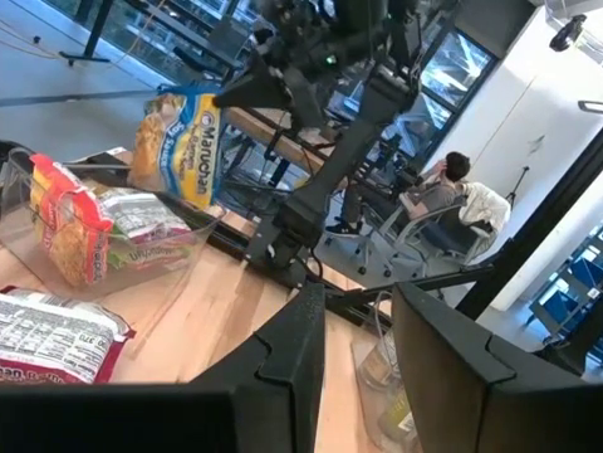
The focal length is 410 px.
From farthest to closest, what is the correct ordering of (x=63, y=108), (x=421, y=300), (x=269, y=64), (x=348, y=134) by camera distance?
(x=63, y=108) → (x=348, y=134) → (x=269, y=64) → (x=421, y=300)

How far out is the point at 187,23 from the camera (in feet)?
12.705

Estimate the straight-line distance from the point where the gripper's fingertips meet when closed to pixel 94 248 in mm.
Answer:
425

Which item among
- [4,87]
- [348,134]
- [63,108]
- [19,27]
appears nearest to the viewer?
[348,134]

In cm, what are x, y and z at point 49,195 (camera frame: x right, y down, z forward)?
(-26.6, -3.3, 44.6)

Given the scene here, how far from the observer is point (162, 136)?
18.55 inches

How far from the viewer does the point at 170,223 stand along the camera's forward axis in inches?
22.43

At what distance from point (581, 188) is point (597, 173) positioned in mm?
34

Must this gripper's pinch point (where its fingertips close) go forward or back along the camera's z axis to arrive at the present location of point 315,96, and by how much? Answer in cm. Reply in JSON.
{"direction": "forward", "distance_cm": 31.8}

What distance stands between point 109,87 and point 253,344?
425.0cm

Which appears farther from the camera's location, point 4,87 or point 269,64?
point 4,87

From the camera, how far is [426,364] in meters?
0.079

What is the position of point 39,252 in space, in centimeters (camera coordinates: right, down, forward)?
(-29.7, 2.9, 47.8)

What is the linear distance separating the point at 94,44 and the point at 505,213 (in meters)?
4.134

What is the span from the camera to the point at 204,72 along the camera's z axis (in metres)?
3.973

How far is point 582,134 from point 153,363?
4845 millimetres

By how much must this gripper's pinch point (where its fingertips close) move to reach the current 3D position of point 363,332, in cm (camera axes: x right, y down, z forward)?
(10.1, 18.0, 65.2)

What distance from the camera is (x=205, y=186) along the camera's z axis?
491 mm

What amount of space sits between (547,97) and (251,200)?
3.330 m

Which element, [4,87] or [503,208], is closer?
[4,87]

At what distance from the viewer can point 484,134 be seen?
4262 millimetres

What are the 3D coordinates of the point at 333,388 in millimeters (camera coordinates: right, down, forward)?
(47, 235, 588)

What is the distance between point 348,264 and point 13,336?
2.829 meters

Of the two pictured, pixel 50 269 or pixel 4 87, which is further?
pixel 4 87

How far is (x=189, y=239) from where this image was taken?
606 millimetres

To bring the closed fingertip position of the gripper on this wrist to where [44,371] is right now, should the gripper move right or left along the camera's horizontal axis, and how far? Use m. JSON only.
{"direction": "left", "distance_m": 0.226}

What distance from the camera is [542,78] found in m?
4.000
